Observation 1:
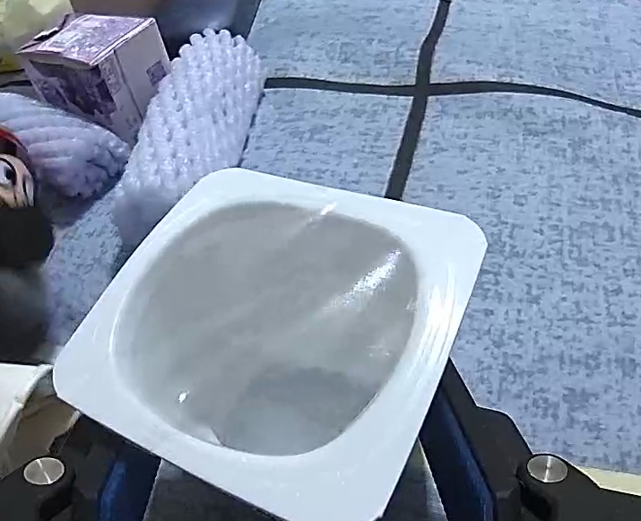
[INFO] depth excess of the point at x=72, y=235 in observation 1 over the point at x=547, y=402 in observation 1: 2.6 in
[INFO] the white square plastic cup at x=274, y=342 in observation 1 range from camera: 3.8 in
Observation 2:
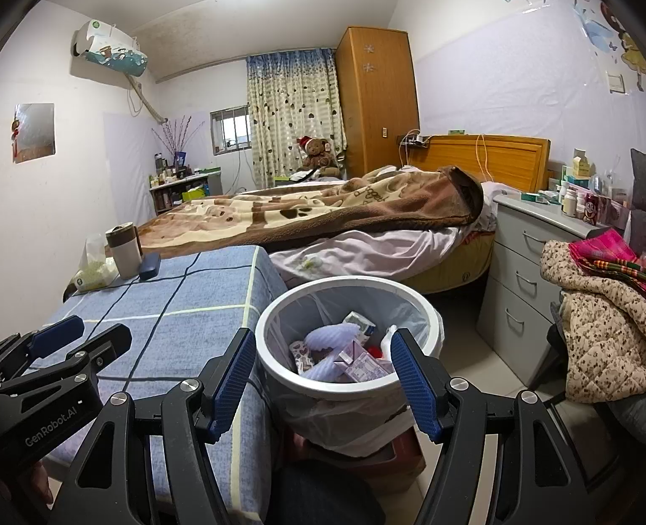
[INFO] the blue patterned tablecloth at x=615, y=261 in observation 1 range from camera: 6.0 in
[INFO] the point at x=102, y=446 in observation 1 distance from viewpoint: 3.2 in
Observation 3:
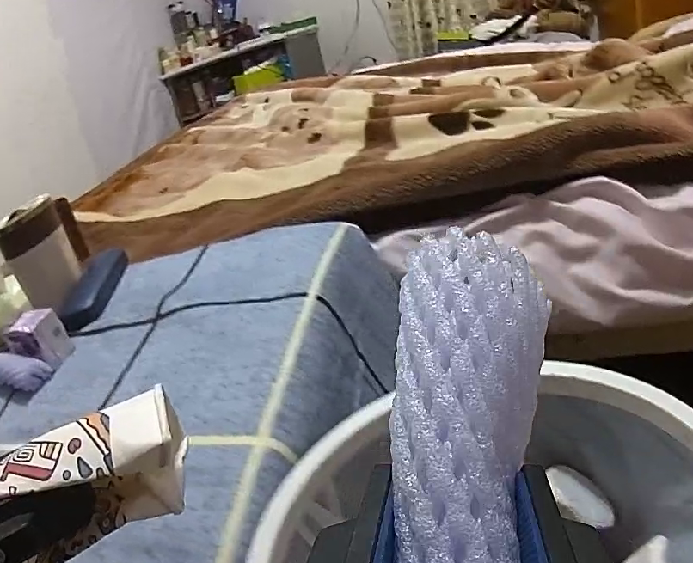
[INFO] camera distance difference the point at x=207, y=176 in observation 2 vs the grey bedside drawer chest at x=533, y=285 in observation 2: 67.5 in
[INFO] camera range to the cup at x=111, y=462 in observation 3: 5.0 in
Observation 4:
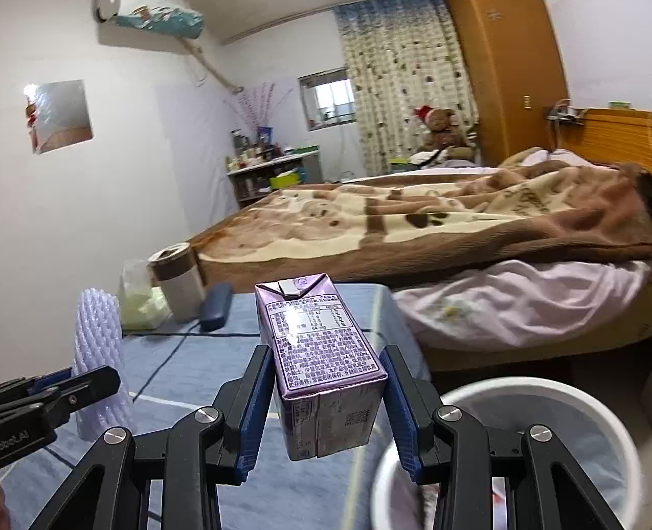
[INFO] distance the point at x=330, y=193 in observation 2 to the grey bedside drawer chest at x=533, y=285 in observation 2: 39.5 in
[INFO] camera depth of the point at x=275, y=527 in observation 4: 7.2 in
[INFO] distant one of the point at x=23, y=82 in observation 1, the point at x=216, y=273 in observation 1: the point at x=23, y=82 in observation 1
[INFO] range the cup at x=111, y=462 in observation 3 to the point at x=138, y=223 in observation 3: 33.7 in
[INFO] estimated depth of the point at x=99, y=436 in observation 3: 5.3 in
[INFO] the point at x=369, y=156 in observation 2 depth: 80.0 in
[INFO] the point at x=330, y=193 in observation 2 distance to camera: 50.4 in
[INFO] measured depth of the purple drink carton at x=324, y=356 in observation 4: 4.0 in
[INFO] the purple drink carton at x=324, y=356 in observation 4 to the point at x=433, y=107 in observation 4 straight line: 106.8 in
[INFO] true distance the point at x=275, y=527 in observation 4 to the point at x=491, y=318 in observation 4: 20.0 in
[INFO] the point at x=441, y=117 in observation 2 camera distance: 62.3 in
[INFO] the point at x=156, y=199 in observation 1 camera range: 6.4 in
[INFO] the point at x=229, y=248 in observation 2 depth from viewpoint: 25.0 in
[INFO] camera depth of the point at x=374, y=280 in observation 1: 3.9 in
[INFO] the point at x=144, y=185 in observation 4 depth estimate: 64.5 in
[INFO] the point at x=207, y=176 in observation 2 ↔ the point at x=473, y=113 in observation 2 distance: 92.7 in
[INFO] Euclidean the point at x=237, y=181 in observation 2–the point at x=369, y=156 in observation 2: 59.2 in
